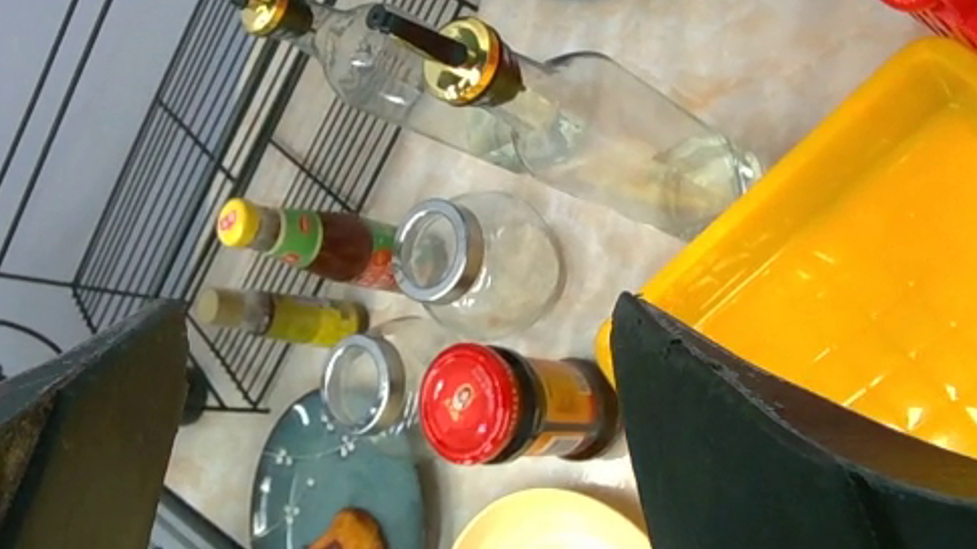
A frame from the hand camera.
Q1. Looking at a transparency of this image from the side where it reads correctly, is the bottle near <338, 247> to the right or left?
A1. Left

Q2. Suppose a toy car drives from the bottle near <338, 247> straight to the photo's right side. Does it have to cross the middle of the photo?
A2. Yes

